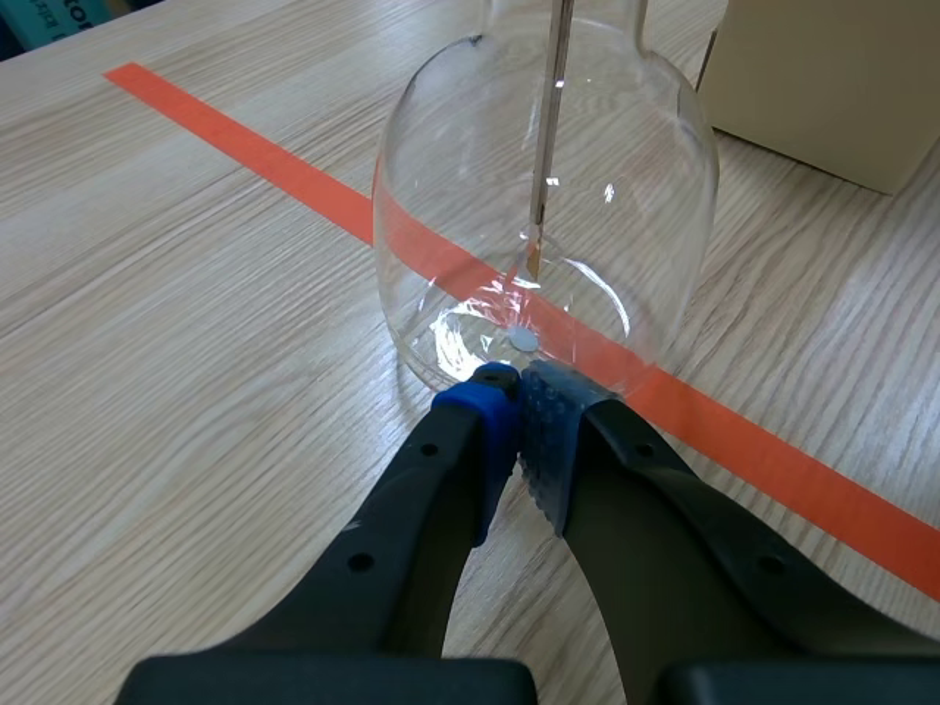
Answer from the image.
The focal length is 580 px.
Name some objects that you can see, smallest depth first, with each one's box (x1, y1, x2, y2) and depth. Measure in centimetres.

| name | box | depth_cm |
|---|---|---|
| orange tape strip | [106, 65, 940, 599] | 15.7 |
| cardboard box | [699, 0, 940, 194] | 22.8 |

